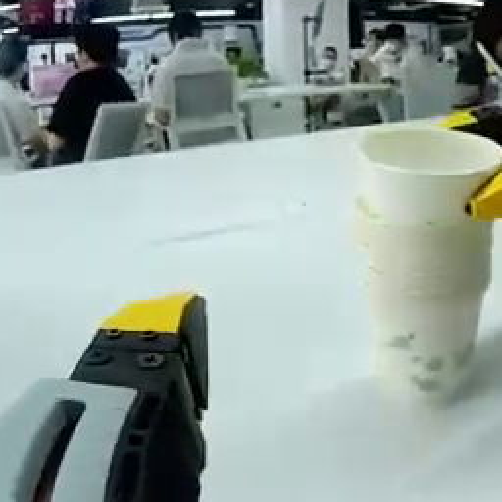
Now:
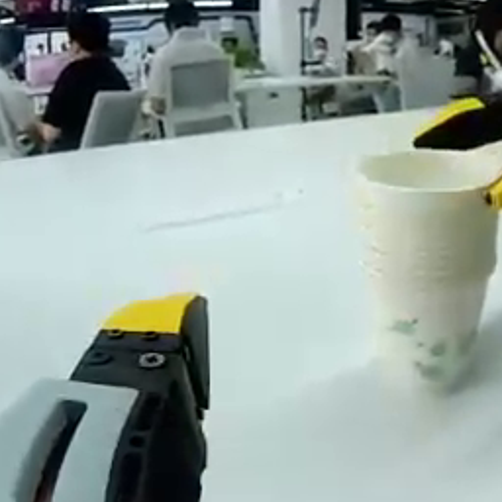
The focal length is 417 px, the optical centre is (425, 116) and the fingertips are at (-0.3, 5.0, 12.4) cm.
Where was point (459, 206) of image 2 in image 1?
[453, 219]
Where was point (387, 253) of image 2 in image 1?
[383, 273]
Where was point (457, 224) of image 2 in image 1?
[451, 237]
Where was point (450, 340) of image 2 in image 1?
[446, 355]
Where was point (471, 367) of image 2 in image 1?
[470, 378]
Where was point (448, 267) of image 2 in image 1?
[442, 284]
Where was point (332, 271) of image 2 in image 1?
[334, 284]
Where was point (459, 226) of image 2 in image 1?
[453, 239]
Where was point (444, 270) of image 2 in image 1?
[439, 287]
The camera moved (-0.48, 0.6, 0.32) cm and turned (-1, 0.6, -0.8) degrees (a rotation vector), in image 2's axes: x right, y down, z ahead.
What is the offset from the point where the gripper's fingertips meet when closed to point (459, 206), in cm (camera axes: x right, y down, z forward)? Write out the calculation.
Same point in image 1: (453, 219)
Lens distortion: small
Without the rotation = (453, 219) rotated by (1, -0.6, 0.8) degrees = (447, 212)
Shift in x = 447 - 459 = -12 px
Pixels from centre = 447 - 425 = 22 px
Depth = (focal length · move right - pixels from centre · move ahead) / shift = (417 · (-0.48) - 22 · 0.32) / (-12) = (-200.16 - 7.04) / (-12) = -207.2 / (-12) = 17.3 cm
Right of the camera = (x - centre x) · depth / focal length = (459 - 425) · 17.3 / 417 = 1.4 cm
Down from the camera = (y - centre y) · depth / focal length = (206 - 116) · 17.3 / 417 = 3.7 cm
From the fingertips = (right, down, depth) - fingertips = (1.4, 3.7, 17.3) - (-0.3, 5.0, 12.4) = (1.7, -1.3, 4.9) cm
Between the fingers? no
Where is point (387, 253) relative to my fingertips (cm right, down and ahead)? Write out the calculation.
Same point in image 1: (383, 273)
Lens distortion: small
Without the rotation = (383, 273) rotated by (1, -0.6, 0.8) degrees = (377, 264)
Shift in y = 264 - 253 = 11 px
Pixels from centre = 264 - 116 = 148 px
Depth = (focal length · move down - pixels from centre · move ahead) / shift = (417 · 0.6 - 148 · 0.32) / 11 = (250.2 - 47.36) / 11 = 202.84 / 11 = 18.4 cm
Right of the camera ≈ -1.8 cm
Down from the camera ≈ 6.4 cm
From the fingertips = (right, down, depth) - fingertips = (-1.8, 6.4, 18.4) - (-0.3, 5.0, 12.4) = (-1.5, 1.4, 6.0) cm
Between the fingers? no
